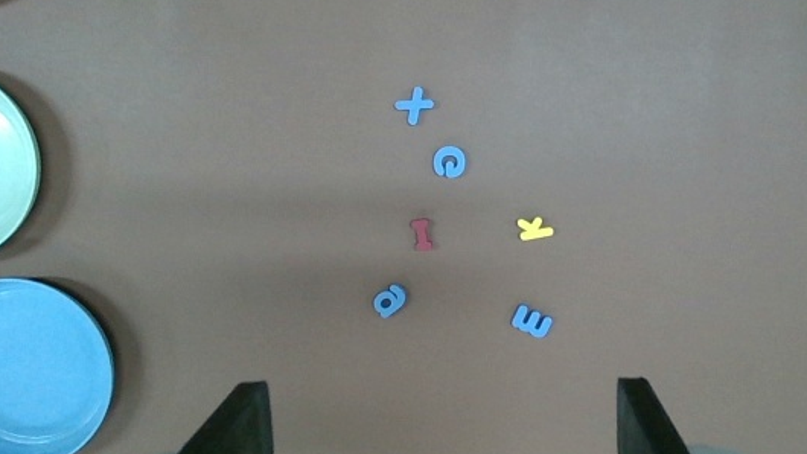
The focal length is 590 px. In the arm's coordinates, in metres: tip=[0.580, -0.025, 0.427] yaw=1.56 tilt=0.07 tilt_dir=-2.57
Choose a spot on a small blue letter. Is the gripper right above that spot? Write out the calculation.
Small blue letter: at (527, 320)
Spot straight below the gripper: (486, 209)
Gap right in the picture ≈ 0.041 m
Gap up in the picture ≈ -0.113 m
Picture right, in the arm's axes = (cos(yaw), sin(yaw)) = (cos(1.56), sin(1.56)) = (0.011, 1.000)
Picture up, in the arm's axes = (-sin(yaw), cos(yaw)) = (-1.000, 0.011)
Move = gap right * picture right + gap up * picture up = 0.041 * (0.011, 1.000) + (-0.113) * (-1.000, 0.011) = (0.113, 0.040) m
Goal = tip + move = (0.580, -0.025) + (0.113, 0.040) = (0.693, 0.015) m
Length of the move = sqrt(0.113^2 + 0.040^2) = 0.120 m
Lined up (within 0.02 m)? 0.120 >= 0.02, so no
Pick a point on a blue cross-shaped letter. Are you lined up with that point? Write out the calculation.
Blue cross-shaped letter: at (417, 104)
Spot straight below the gripper: (486, 209)
Gap right in the picture ≈ -0.066 m
Gap up in the picture ≈ 0.105 m
Picture right, in the arm's axes = (cos(yaw), sin(yaw)) = (cos(1.56), sin(1.56)) = (0.011, 1.000)
Picture up, in the arm's axes = (-sin(yaw), cos(yaw)) = (-1.000, 0.011)
Move = gap right * picture right + gap up * picture up = -0.066 * (0.011, 1.000) + 0.105 * (-1.000, 0.011) = (-0.106, -0.065) m
Goal = tip + move = (0.580, -0.025) + (-0.106, -0.065) = (0.474, -0.090) m
Length of the move = sqrt((-0.106)^2 + (-0.065)^2) = 0.124 m
Lined up (within 0.02 m)? 0.124 >= 0.02, so no
